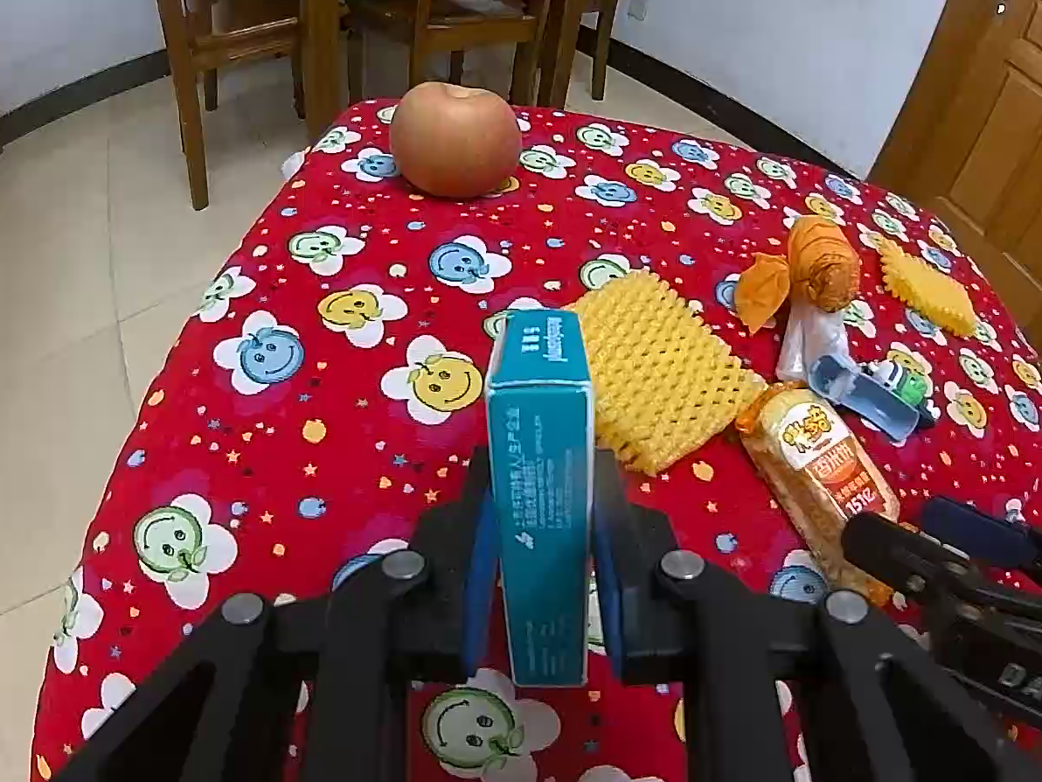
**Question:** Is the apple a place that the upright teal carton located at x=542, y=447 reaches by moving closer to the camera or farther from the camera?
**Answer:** farther

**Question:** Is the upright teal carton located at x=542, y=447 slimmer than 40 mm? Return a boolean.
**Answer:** true

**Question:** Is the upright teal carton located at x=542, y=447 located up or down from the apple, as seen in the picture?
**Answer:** down

